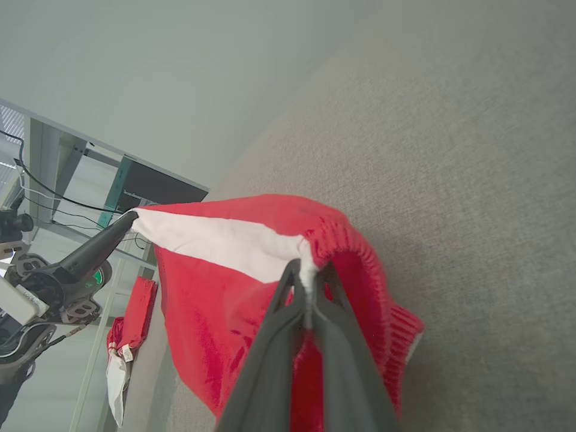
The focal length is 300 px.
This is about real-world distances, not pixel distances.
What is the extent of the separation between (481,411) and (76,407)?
6.474 ft

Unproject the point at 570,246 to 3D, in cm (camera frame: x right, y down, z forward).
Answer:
(10.8, 1.2, 10.5)

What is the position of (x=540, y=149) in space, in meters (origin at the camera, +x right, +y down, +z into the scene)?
(0.113, -0.030, 0.125)

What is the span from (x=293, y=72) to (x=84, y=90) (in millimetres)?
473

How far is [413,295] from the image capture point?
14.9cm

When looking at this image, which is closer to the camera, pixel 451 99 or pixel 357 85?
pixel 451 99

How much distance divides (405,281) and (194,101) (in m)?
0.671

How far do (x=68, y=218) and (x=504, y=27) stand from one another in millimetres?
1624

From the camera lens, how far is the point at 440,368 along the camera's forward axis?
0.420ft

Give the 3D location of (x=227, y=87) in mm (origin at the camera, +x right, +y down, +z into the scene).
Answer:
(-133, -281, 654)

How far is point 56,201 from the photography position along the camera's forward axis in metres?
1.161

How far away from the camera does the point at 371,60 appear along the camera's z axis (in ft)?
0.886

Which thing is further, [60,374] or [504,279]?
[60,374]

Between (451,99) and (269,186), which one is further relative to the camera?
(269,186)

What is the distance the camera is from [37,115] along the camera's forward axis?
0.740 metres

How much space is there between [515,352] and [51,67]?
864 mm

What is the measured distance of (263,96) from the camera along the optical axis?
0.669 metres

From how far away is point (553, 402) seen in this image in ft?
0.310

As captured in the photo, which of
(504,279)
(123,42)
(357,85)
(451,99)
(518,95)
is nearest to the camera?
(504,279)

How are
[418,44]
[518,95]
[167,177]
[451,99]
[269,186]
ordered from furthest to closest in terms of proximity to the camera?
[167,177]
[269,186]
[418,44]
[451,99]
[518,95]

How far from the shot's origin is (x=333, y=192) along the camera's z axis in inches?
9.14

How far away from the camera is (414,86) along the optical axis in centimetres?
20.6

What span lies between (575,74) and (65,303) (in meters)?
0.435
